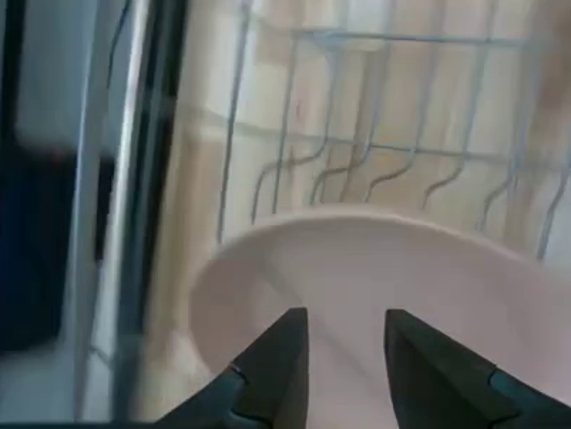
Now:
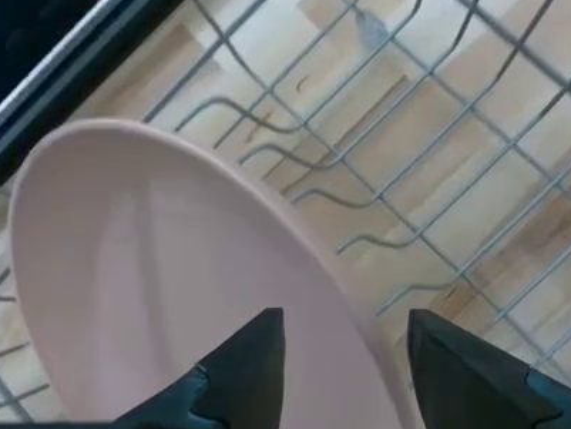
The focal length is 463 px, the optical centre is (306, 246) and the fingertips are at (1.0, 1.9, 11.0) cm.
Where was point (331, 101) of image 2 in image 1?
[333, 108]
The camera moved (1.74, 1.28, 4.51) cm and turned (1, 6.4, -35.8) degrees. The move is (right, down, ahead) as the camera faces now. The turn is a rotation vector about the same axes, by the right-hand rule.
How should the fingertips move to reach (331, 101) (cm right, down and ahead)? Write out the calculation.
In image 1: (333, 108)
Lens distortion: small
Without the rotation = (333, 108) rotated by (-1, -6.4, 35.8) degrees = (357, 143)
Shift in y = 143 - 101 = 42 px
Pixels from centre = 143 - 246 = -103 px
Depth = (focal length * move down - pixels from centre * move ahead) / shift = (463 * 1.28 - (-103) * 4.51) / 42 = (592.64 - (-464.53)) / 42 = 1057.17 / 42 = 25.2 cm
Right of the camera = (x - centre x) * depth / focal length = (331 - 306) * 25.2 / 463 = 1.4 cm
Down from the camera = (y - centre y) * depth / focal length = (101 - 246) * 25.2 / 463 = -7.9 cm
From the fingertips = (right, down, depth) - fingertips = (1.4, -7.9, 25.2) - (1.0, 1.9, 11.0) = (0.4, -9.8, 14.2) cm
Would the fingertips close on that exact spot? no
